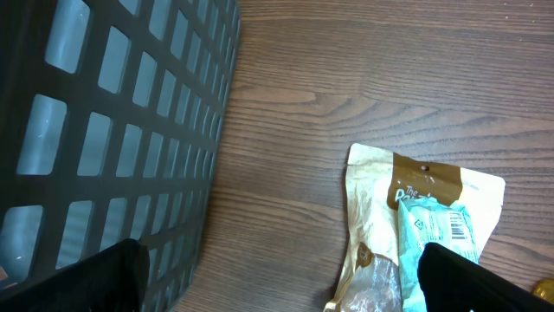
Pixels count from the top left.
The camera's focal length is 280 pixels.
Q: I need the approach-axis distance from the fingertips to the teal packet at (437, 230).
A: Along the gripper's pointing direction, the teal packet at (437, 230) lies ahead of the fingertips by 4.8 inches.
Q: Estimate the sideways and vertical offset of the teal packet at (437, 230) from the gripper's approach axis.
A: Aligning the claw with the teal packet at (437, 230) in the end effector's frame takes 5.5 inches right and 3.6 inches down.
